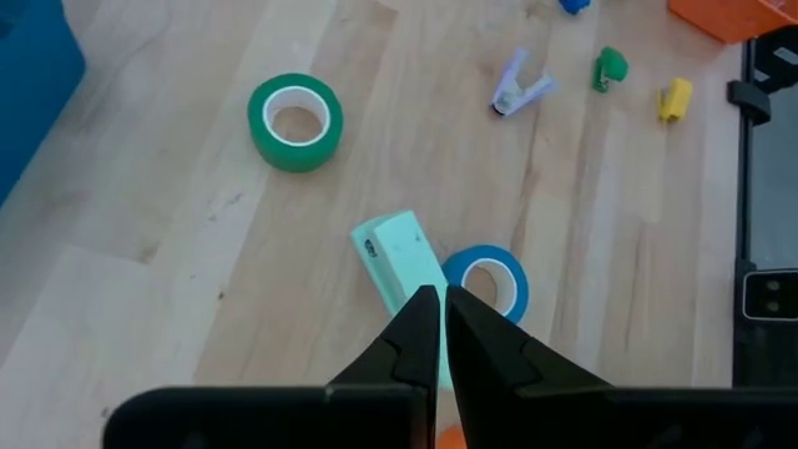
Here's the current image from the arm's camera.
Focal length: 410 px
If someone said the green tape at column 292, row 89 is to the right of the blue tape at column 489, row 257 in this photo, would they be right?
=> no
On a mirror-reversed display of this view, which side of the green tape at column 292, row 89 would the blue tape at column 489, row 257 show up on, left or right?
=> left
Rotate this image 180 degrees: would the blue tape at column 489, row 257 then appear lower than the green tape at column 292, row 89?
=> no
